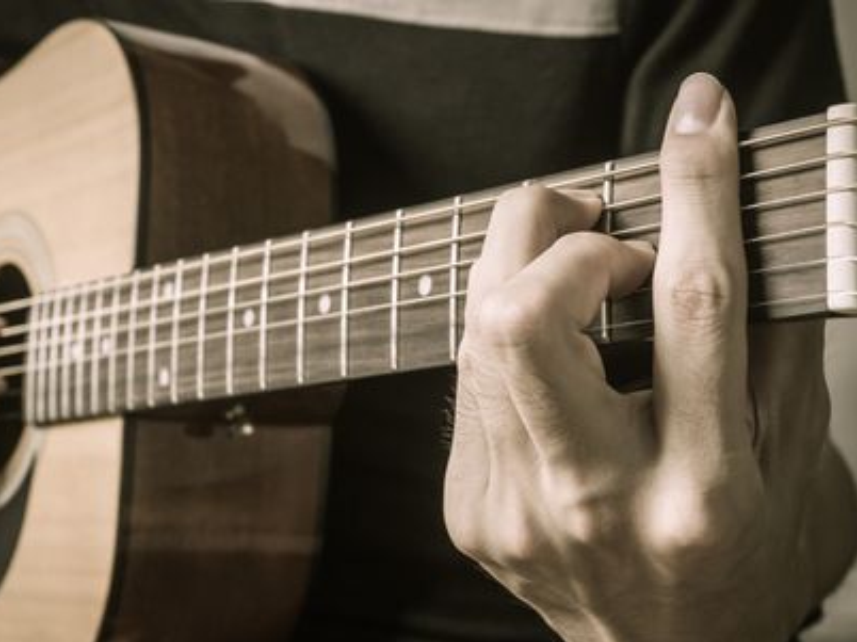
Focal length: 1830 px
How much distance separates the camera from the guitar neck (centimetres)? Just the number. 76.4
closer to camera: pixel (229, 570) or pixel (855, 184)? pixel (855, 184)
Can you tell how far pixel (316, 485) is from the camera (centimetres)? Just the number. 95.9
